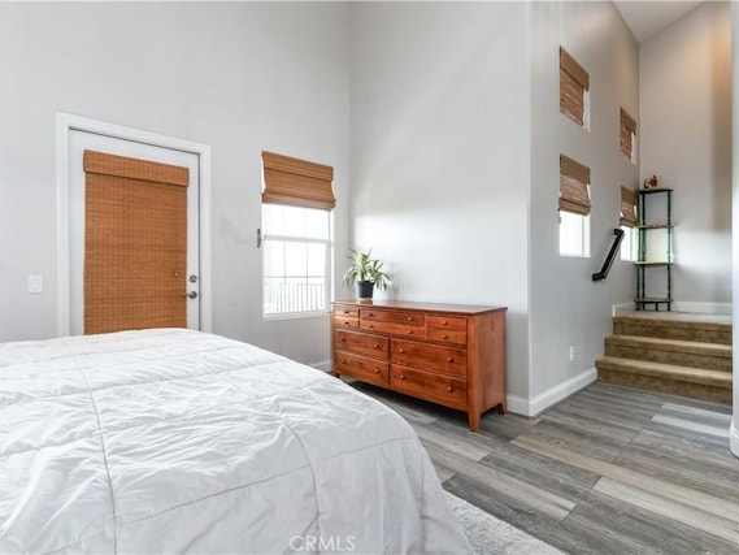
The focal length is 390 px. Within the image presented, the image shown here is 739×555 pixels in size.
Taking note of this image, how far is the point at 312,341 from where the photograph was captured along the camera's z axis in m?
4.00

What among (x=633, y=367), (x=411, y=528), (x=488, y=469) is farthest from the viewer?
(x=633, y=367)

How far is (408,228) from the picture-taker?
3673 millimetres

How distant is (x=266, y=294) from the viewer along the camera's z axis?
3.68 m

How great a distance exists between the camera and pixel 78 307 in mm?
2713

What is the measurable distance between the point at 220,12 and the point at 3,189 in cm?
215

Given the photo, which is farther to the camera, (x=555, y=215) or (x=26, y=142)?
(x=555, y=215)

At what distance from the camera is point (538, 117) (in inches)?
115

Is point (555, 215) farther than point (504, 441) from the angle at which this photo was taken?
Yes

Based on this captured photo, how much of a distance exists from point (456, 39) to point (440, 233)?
5.26 feet

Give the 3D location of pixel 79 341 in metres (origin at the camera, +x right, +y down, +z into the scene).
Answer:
(-1.39, 0.31, 1.91)

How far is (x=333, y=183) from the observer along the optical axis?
4.14 metres

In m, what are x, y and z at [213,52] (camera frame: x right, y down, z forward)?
(-1.30, -1.87, 3.30)

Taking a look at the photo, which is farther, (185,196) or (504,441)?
(185,196)

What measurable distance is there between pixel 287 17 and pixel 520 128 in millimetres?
2506

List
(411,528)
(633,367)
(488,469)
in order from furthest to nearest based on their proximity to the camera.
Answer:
(633,367) > (488,469) > (411,528)

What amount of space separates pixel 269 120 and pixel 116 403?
3.17m

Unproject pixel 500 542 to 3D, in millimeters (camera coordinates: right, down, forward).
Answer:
(519, 1045, 1551)

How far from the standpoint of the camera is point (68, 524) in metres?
0.59

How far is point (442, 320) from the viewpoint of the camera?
2.77 metres

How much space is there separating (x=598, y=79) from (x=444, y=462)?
4041 millimetres

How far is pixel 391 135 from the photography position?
12.5 feet

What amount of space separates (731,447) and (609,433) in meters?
0.62
